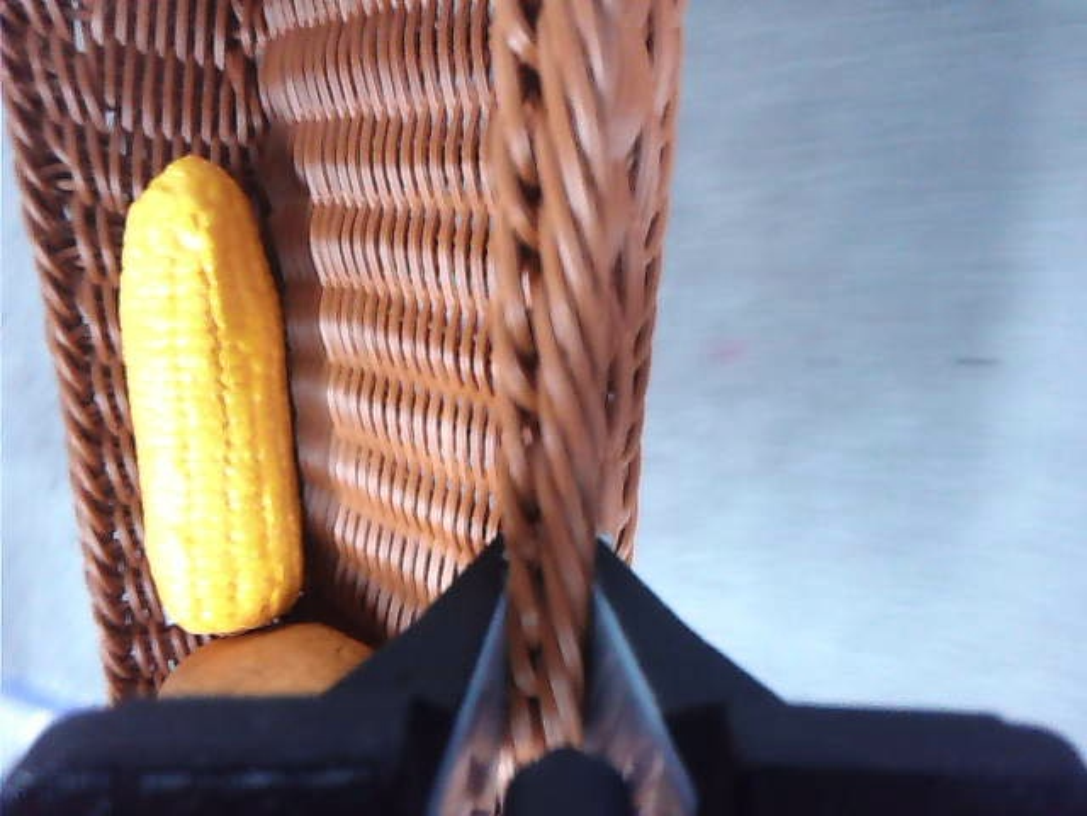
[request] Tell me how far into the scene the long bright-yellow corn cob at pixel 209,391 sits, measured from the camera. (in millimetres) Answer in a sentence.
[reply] The distance from the camera to the long bright-yellow corn cob at pixel 209,391 is 211 millimetres.
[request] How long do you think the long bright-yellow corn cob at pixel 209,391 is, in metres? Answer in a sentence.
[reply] A ruler laid along the long bright-yellow corn cob at pixel 209,391 would read about 0.134 metres.
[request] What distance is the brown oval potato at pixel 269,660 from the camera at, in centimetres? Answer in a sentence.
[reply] The brown oval potato at pixel 269,660 appears at a camera distance of 21.5 centimetres.
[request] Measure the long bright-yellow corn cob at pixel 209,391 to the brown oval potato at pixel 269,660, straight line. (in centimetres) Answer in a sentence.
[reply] The Euclidean distance from the long bright-yellow corn cob at pixel 209,391 to the brown oval potato at pixel 269,660 measures 7.6 centimetres.
